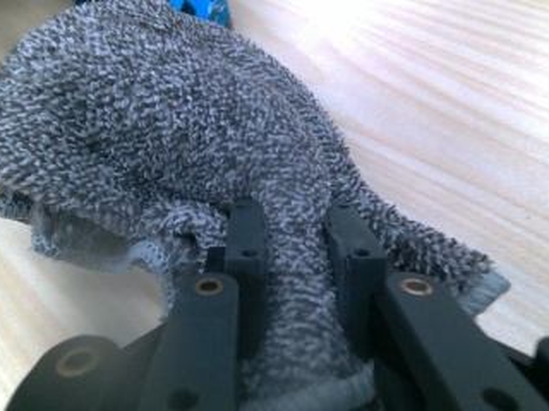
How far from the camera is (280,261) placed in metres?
0.08

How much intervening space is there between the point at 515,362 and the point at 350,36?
0.14m

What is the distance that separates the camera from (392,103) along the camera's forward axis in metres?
0.15

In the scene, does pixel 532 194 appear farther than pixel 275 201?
Yes

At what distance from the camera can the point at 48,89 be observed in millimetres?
83

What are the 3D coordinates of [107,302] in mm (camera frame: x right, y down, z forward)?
(-56, 33, 122)

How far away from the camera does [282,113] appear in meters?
0.10

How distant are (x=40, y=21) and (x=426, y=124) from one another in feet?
0.66

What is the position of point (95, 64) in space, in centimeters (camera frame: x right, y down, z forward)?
(-4.2, -3.3, 8.6)

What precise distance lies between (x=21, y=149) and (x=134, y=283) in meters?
0.06

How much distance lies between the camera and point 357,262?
73 millimetres

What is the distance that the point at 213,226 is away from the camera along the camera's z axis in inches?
3.64

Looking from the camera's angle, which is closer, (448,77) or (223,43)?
(223,43)

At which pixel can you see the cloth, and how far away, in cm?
[177,136], 9.0 cm

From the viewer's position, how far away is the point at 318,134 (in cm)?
11.4

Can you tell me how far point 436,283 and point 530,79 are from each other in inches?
4.74

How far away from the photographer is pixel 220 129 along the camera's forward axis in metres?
0.09

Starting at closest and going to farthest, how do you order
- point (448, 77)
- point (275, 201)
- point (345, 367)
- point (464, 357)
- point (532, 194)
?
point (464, 357) → point (345, 367) → point (275, 201) → point (532, 194) → point (448, 77)
